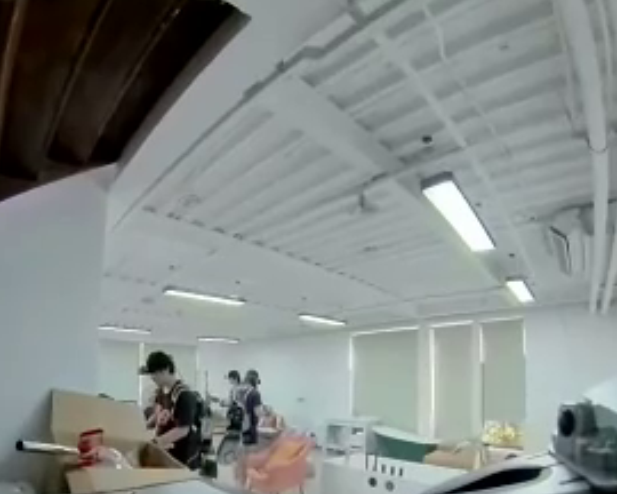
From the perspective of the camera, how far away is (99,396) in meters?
1.580

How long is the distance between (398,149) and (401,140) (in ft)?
0.293

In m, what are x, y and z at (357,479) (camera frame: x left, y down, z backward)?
(-0.696, 2.502, -3.346)

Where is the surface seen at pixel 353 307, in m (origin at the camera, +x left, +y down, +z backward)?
(-0.836, 1.075, -6.489)

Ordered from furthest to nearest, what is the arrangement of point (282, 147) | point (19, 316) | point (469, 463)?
point (469, 463)
point (282, 147)
point (19, 316)

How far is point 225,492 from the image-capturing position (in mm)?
822

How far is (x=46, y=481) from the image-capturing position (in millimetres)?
1018

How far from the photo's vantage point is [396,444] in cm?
544.8

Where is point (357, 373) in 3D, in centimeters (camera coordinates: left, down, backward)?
(-107.2, 246.2, -676.8)

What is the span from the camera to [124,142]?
6.539 ft

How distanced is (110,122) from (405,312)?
5808 mm

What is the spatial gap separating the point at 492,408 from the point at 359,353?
8.921ft

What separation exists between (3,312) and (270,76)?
66.52 inches

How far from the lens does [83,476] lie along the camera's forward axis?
0.808 metres

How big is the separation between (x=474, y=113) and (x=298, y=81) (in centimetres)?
98.8

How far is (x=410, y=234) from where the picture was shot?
3772 millimetres

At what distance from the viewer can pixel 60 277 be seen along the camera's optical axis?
1.632 metres

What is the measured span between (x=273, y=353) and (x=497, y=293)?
14.093 feet

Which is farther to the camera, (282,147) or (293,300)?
(293,300)

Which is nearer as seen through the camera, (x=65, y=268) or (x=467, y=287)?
(x=65, y=268)

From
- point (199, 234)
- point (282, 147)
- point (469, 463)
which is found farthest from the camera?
point (469, 463)

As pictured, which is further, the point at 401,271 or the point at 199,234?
the point at 401,271

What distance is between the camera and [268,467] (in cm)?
341.4
